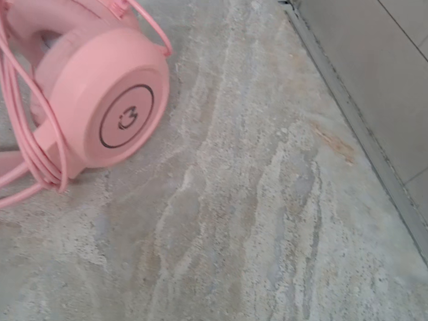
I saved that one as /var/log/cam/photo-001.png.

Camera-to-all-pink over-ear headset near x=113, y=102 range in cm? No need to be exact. 20 centimeters
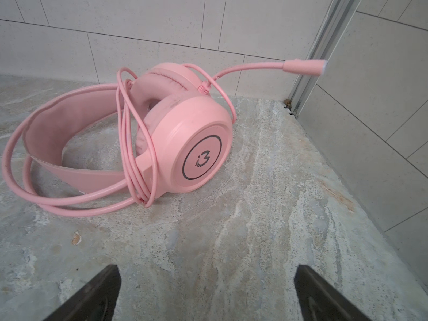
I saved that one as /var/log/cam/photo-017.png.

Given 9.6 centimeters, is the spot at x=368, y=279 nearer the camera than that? no
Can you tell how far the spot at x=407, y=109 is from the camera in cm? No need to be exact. 28 centimeters
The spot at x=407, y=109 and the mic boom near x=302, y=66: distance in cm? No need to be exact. 25 centimeters
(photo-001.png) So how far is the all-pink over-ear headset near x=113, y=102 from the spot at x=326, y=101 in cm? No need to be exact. 24 centimeters
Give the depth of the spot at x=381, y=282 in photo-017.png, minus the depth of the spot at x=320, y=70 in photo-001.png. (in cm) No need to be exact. -21 centimeters
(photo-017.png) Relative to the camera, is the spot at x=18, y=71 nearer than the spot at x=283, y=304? no
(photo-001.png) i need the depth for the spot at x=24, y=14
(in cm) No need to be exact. 22 centimeters
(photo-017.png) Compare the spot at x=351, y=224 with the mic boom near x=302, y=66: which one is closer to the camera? the mic boom near x=302, y=66
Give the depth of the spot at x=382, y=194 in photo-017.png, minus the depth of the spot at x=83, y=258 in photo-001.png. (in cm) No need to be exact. 9 centimeters
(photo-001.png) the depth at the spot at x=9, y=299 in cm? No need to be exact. 19 centimeters
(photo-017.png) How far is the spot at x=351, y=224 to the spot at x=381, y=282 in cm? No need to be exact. 6 centimeters
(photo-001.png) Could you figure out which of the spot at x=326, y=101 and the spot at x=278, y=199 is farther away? the spot at x=326, y=101
